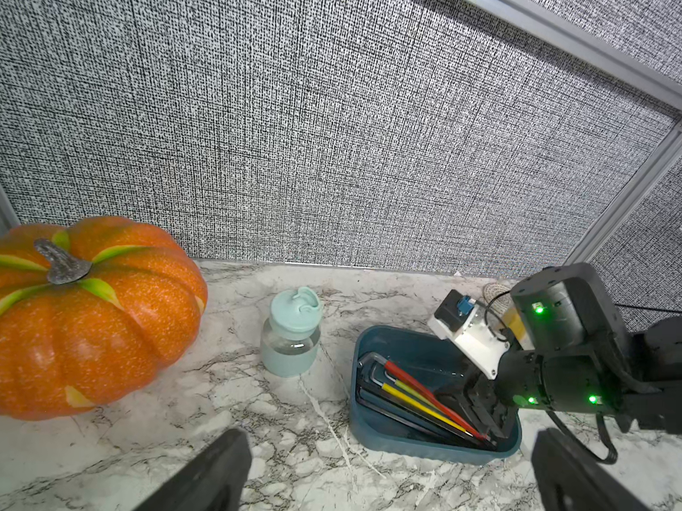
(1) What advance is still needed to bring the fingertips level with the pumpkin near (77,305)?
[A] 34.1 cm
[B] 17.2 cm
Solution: B
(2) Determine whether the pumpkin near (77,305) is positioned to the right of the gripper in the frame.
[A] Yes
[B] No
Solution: B
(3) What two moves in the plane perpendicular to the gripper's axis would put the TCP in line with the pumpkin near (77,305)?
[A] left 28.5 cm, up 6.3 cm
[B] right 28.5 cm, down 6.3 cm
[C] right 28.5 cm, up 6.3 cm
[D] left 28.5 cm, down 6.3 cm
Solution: D
